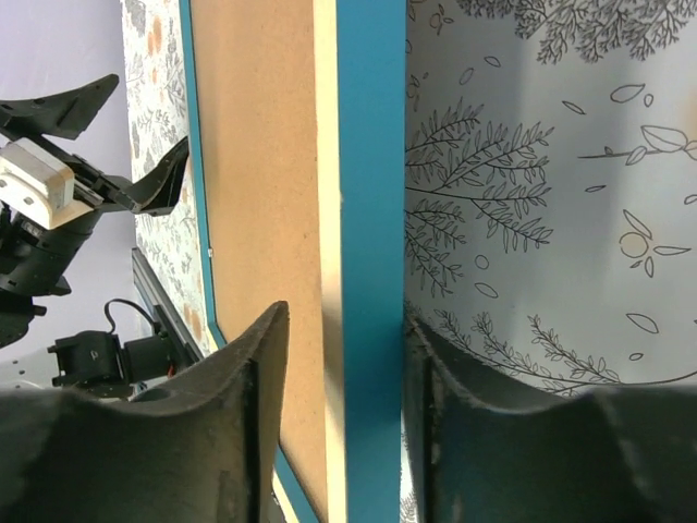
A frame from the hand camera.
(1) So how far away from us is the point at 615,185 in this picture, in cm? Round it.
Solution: 13
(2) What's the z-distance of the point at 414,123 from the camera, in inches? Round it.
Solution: 8
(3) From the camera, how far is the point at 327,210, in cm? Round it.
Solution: 11
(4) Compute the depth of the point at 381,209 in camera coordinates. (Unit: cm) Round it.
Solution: 11
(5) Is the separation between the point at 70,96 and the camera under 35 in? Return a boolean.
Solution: True
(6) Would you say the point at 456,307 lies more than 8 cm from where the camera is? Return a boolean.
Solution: True
